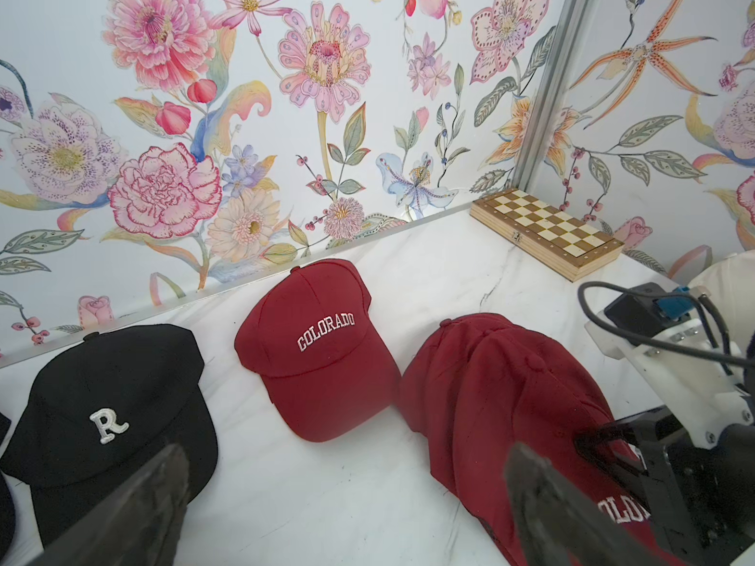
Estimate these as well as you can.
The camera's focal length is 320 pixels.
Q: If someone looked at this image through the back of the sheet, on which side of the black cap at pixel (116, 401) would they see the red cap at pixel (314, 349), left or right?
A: left
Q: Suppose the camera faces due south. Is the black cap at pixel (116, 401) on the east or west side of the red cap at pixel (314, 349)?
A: east
